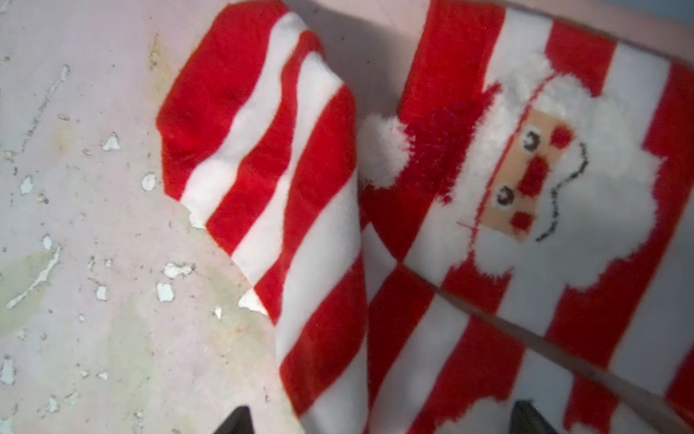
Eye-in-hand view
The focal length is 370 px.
I'm trying to figure out if the spot at (252, 102) or the spot at (640, 111) is closer to the camera. Which? Use a full sentence. -> Of the spot at (252, 102) and the spot at (640, 111), the one in front from the camera's view is the spot at (640, 111).
How long would a straight line from the spot at (640, 111) to the spot at (225, 277) be? Use a full sentence. -> The Euclidean distance from the spot at (640, 111) to the spot at (225, 277) measures 143 mm.
If I'm looking through this camera, how far away is the spot at (681, 235)? Use a full sentence. -> The distance between the camera and the spot at (681, 235) comes out to 93 mm.
Is the gap between the camera and the spot at (518, 297) smaller than 50 mm? -> nope
What's farther from the viewpoint: the spot at (332, 257) or the spot at (225, 277)? Use a full sentence. -> When the spot at (332, 257) and the spot at (225, 277) are compared by camera distance, the farther is the spot at (225, 277).
How far away from the viewer does the spot at (681, 287) sit? Use a full sentence. -> The z-distance from the camera to the spot at (681, 287) is 93 mm.
